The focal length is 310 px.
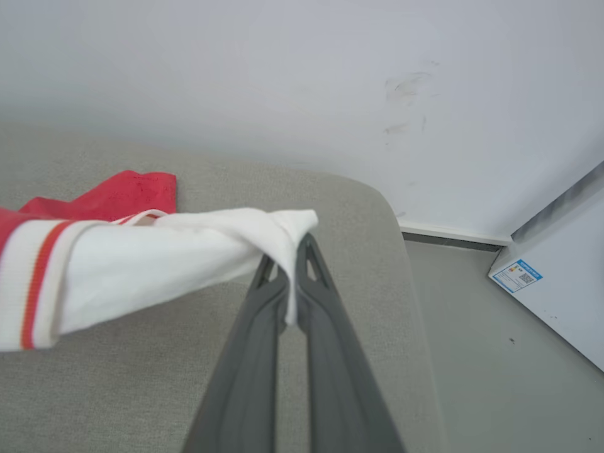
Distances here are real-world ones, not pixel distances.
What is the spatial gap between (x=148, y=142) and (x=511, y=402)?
1.04 metres

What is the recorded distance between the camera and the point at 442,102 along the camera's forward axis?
60.2 centimetres

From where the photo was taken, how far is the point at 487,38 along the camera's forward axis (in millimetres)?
513

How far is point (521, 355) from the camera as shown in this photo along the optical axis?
817mm

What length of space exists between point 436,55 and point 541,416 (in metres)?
0.85

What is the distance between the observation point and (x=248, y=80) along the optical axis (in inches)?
21.96

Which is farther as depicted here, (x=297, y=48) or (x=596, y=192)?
(x=596, y=192)

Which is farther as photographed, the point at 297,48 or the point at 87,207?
the point at 297,48

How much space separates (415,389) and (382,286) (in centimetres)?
12.8

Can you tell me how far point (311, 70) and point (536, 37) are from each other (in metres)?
0.38

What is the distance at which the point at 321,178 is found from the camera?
0.54 metres

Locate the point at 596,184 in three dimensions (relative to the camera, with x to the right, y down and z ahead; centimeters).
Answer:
(69.4, -9.9, 72.5)

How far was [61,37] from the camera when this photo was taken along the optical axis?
0.48 meters

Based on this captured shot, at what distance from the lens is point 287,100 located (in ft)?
1.94

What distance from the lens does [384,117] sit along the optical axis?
624 millimetres

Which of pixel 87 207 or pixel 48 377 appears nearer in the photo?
pixel 48 377

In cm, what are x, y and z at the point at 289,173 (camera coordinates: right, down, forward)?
(-2.1, -9.0, 52.2)

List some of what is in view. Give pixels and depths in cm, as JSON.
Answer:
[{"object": "white appliance", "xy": [598, 296], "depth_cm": 73.3}, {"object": "small blue-and-white label", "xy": [516, 275], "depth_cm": 86.4}]
